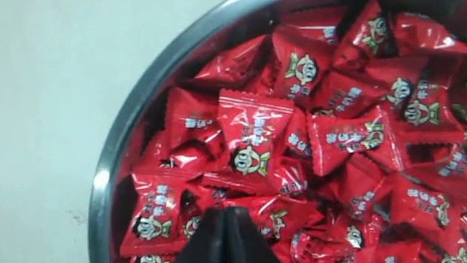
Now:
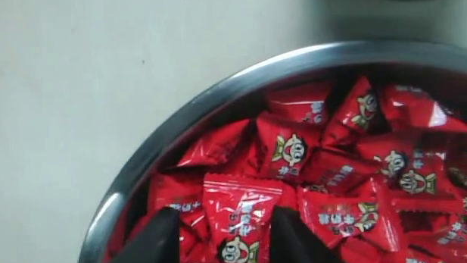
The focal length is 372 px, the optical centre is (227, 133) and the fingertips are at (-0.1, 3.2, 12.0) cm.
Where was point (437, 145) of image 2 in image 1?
[441, 74]
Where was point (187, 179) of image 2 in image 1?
[203, 98]
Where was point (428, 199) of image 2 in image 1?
[430, 130]
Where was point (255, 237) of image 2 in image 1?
[266, 148]
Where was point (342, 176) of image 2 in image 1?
[350, 99]
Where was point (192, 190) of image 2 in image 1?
[208, 108]
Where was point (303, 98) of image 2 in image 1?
[316, 23]
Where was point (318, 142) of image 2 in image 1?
[329, 65]
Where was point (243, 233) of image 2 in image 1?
[255, 142]
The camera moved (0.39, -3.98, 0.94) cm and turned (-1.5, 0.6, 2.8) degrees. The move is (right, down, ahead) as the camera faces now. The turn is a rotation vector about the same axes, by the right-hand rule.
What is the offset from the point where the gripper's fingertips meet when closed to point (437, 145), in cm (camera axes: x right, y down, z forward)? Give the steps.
Match in image 1: (441, 74)
Lens distortion: small
With the camera's turn undone = (441, 74) rotated by (1.5, -0.6, -2.8) degrees = (434, 54)
Parallax in y = 54 - 145 = -91 px
Pixels from centre = 54 - 133 = -79 px
Depth = (focal length * move down - pixels from centre * move ahead) / parallax = (372 * (-3.98) - (-79) * 0.94) / (-91) = (-1480.56 - (-74.26)) / (-91) = -1406.3 / (-91) = 15.5 cm
Right of the camera ~ 8.6 cm
Down from the camera ~ 0.5 cm
From the fingertips = (right, down, depth) - fingertips = (8.6, 0.5, 15.5) - (-0.1, 3.2, 12.0) = (8.7, -2.7, 3.5) cm
Between the fingers? no
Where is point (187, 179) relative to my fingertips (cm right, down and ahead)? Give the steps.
Match in image 1: (203, 98)
Lens distortion: small
With the camera's turn undone = (203, 98) rotated by (1.5, -0.6, -2.8) degrees = (197, 89)
Parallax in y = 89 - 179 = -90 px
Pixels from centre = 89 - 133 = -44 px
Depth = (focal length * move down - pixels from centre * move ahead) / parallax = (372 * (-3.98) - (-44) * 0.94) / (-90) = (-1480.56 - (-41.36)) / (-90) = -1439.2 / (-90) = 16.0 cm
Right of the camera = (x - centre x) * depth / focal length = (187 - 227) * 16.0 / 372 = -1.7 cm
Down from the camera = (y - centre y) * depth / focal length = (179 - 133) * 16.0 / 372 = 2.0 cm
From the fingertips = (right, down, depth) - fingertips = (-1.7, 2.0, 16.0) - (-0.1, 3.2, 12.0) = (-1.6, -1.2, 4.0) cm
Between the fingers? no
